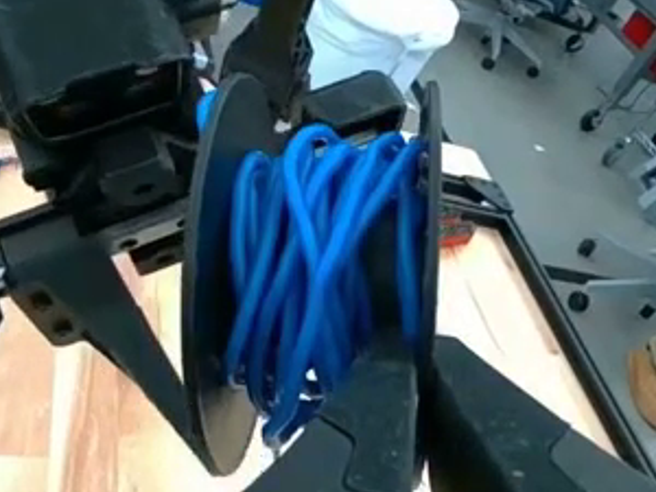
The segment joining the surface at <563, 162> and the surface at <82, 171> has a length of 319 cm.
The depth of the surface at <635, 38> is 353 cm.
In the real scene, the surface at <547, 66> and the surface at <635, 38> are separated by 59 cm, point to point.
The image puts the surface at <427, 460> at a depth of 9 cm.
